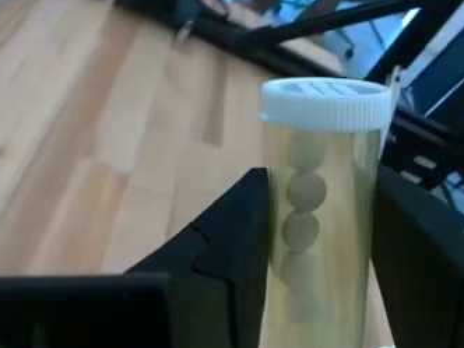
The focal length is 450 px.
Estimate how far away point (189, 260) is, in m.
0.063
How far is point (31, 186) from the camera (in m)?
0.353
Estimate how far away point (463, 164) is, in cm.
82.2
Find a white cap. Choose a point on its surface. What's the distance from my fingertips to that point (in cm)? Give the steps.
Where the fingertips would meet: pixel (314, 188), depth ≈ 11.0 cm
White cap: pixel (341, 105), depth ≈ 8.9 cm
Ahead = object depth - fingertip depth = 8.9 - 11.0 = -2.1 cm
Right of the fingertips ≈ 0.3 cm
Down from the fingertips ≈ -2.0 cm
Straight-line distance = √(ahead² + right² + down²) = √((-2.1)² + 0.3² + (-2.0)²) = 2.9 cm
